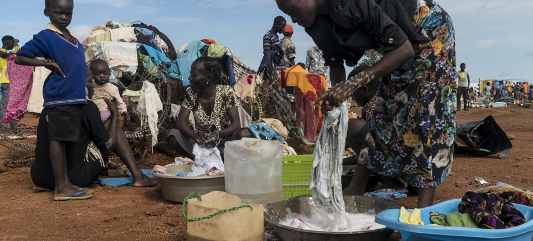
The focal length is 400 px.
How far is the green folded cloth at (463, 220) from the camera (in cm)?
183.1
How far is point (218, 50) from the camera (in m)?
6.355
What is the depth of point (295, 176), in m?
3.195
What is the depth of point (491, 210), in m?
1.788
